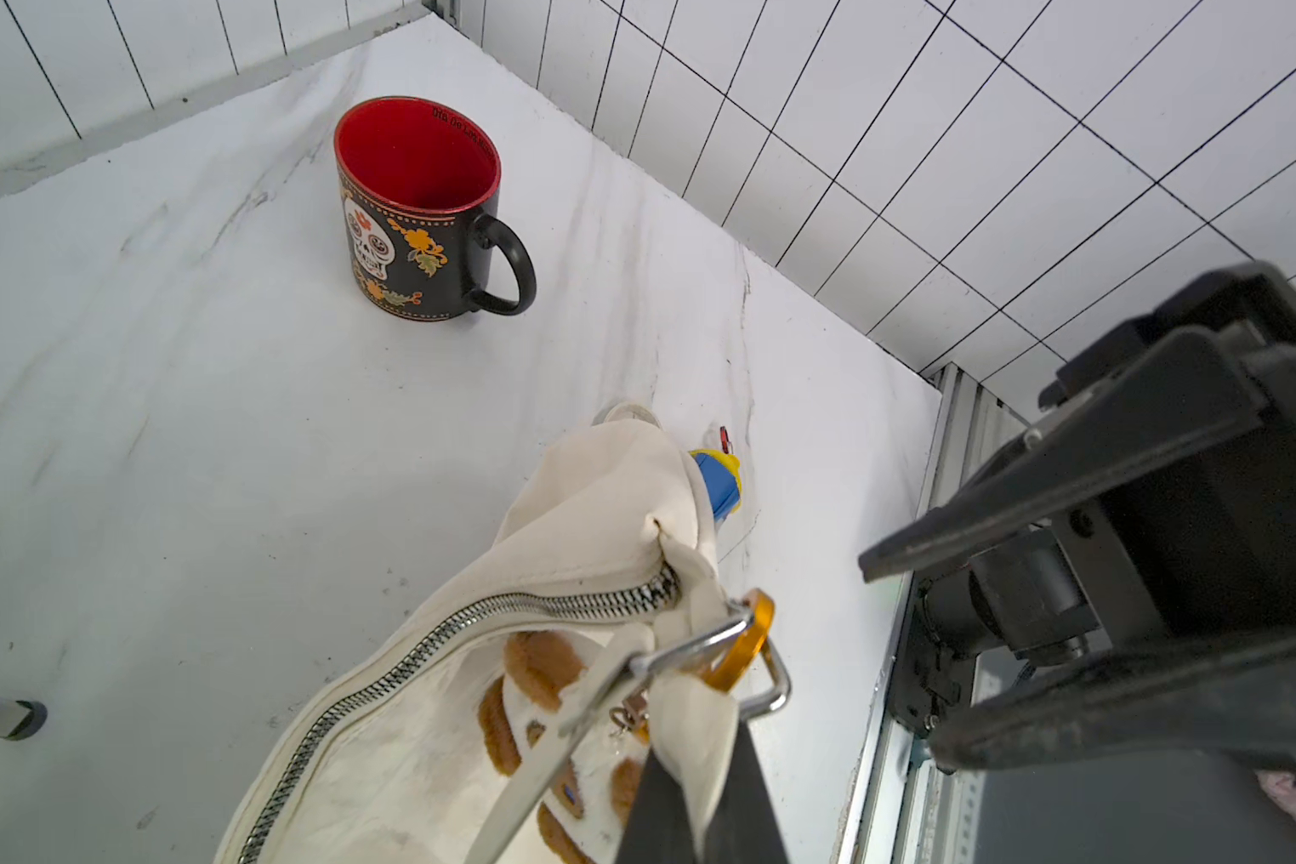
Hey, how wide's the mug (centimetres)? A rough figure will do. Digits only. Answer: 10
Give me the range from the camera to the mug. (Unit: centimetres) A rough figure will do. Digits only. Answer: 42
